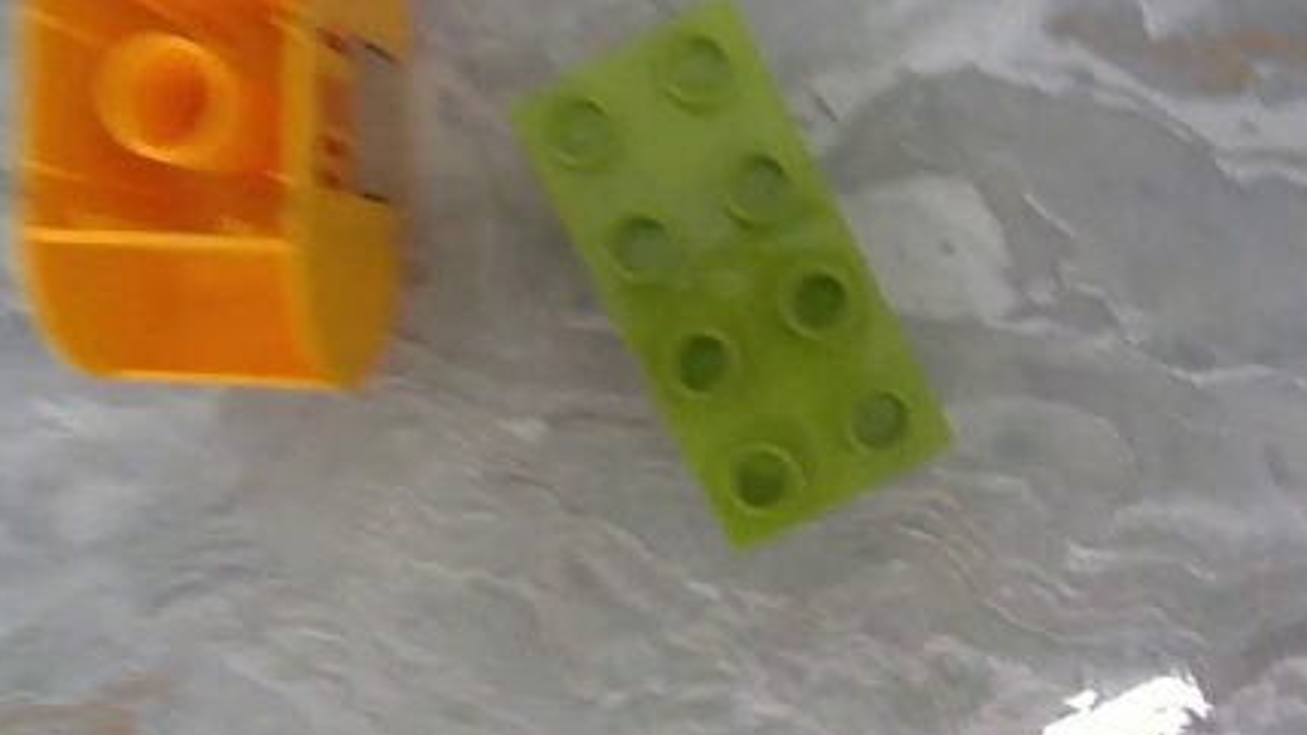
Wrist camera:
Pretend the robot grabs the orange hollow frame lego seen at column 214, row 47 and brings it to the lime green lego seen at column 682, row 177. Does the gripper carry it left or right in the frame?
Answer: right
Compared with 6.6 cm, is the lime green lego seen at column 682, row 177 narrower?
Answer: yes
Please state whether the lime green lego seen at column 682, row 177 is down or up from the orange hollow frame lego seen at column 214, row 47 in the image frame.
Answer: down
